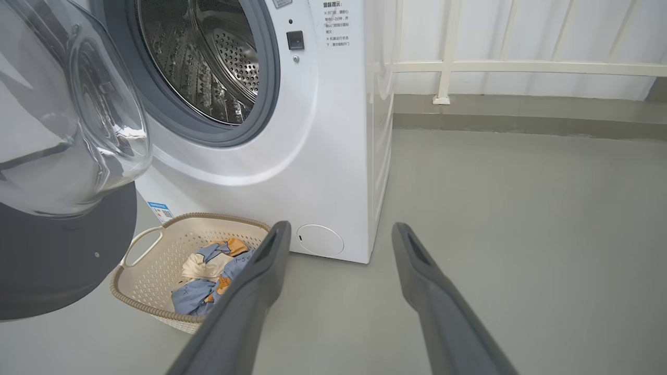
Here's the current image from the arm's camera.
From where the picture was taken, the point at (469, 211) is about 0.69 m away.
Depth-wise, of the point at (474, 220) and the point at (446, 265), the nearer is the point at (446, 265).
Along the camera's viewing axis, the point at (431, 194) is 0.77 m out.
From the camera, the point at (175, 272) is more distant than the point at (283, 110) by 0.16 m.
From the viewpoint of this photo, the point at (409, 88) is 1.16 m away.
